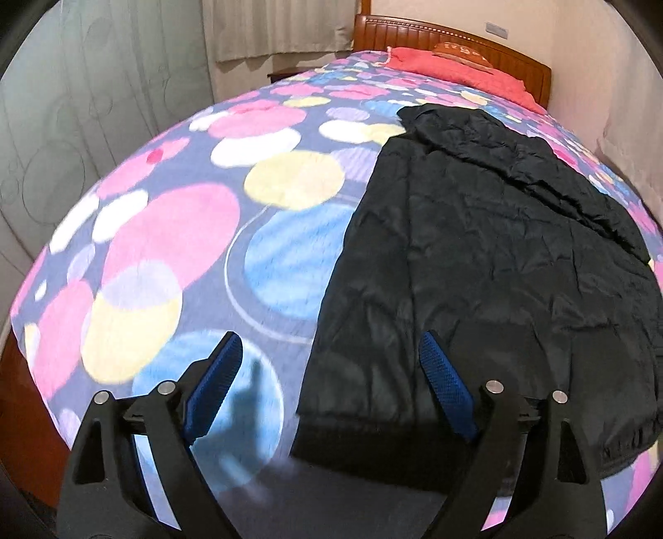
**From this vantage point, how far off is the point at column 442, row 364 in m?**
0.085 m

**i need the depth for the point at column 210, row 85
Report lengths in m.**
1.671 m

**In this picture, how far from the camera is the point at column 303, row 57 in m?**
1.433 m

